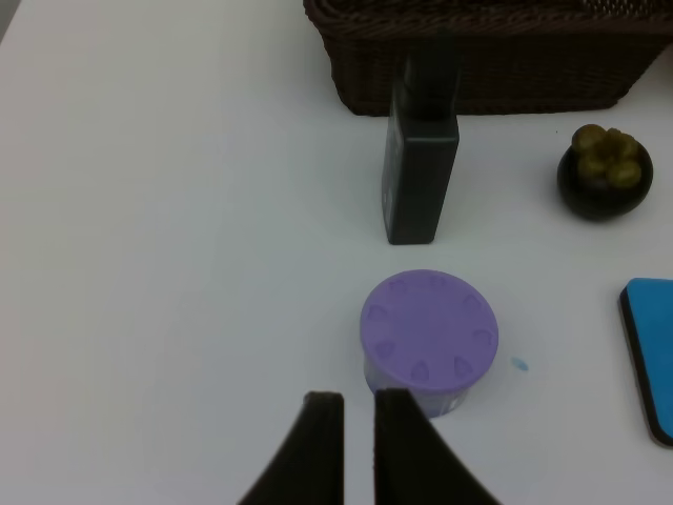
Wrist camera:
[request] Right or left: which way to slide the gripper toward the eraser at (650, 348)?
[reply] Right
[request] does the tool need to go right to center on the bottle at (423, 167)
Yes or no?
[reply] Yes
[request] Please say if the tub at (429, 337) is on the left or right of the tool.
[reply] Right
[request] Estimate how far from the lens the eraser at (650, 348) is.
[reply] 39 cm
